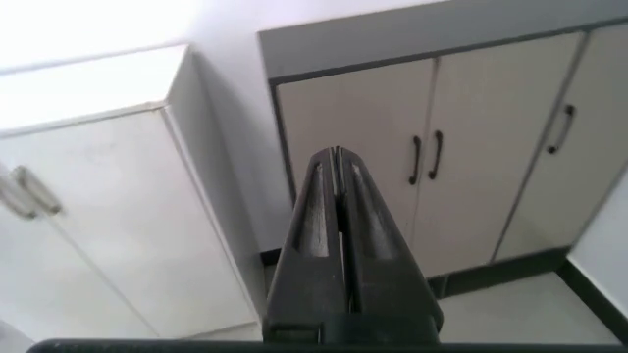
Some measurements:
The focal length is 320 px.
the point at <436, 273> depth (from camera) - 1.184 m
